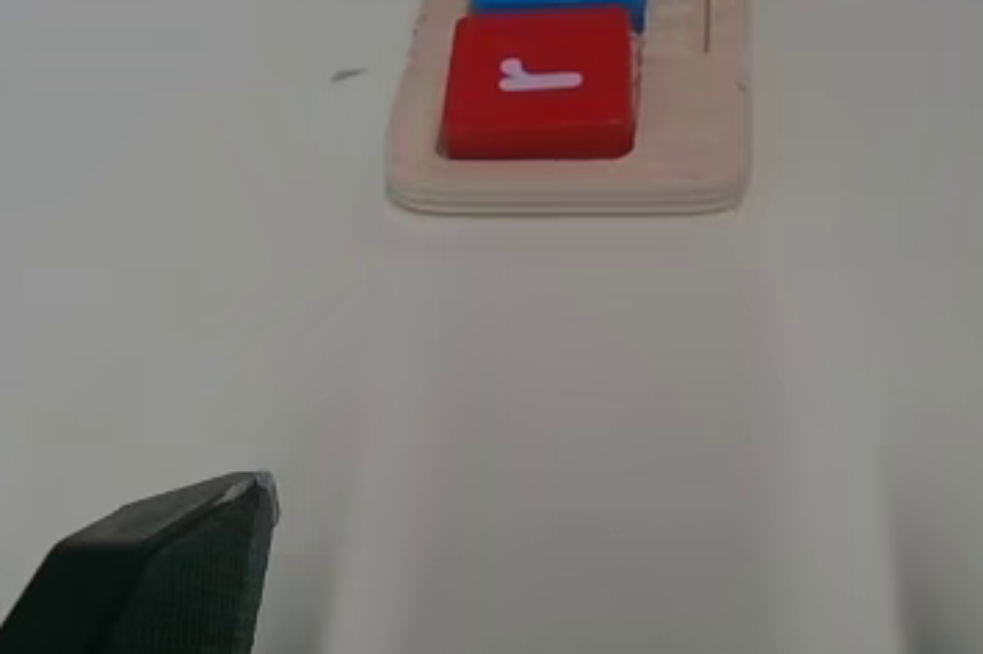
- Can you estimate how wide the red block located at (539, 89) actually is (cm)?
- around 3.0 cm
